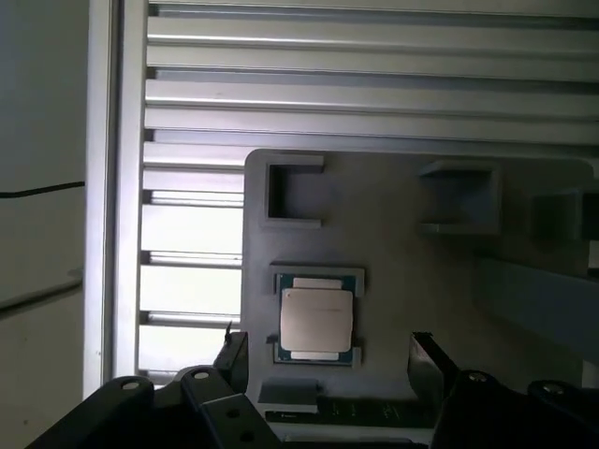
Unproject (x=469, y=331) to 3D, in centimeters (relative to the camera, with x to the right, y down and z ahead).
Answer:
(10.7, 6.5, 23.3)

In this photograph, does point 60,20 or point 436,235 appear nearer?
point 436,235

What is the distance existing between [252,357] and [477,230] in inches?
6.00

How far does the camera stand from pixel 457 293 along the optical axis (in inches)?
9.12

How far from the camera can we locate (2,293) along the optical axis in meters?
1.104

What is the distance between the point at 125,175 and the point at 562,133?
0.282 metres

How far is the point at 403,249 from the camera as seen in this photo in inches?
9.08

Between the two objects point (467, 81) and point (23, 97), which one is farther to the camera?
point (23, 97)

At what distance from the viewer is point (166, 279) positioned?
242 millimetres

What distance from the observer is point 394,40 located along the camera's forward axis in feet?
0.766

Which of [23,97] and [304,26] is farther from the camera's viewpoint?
[23,97]

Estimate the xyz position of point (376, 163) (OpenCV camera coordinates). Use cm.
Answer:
(4.7, -4.1, 22.9)

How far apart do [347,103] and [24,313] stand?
50.08 inches

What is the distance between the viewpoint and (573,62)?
23.1 cm

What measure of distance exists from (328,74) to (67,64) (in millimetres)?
1167

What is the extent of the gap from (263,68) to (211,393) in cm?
20.2

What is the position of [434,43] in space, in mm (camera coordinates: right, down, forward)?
(85, -118, 233)

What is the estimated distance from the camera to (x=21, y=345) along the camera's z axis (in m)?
1.111

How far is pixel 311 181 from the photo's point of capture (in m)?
0.230

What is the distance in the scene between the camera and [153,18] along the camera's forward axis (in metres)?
0.235

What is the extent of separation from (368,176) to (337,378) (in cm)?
12.9
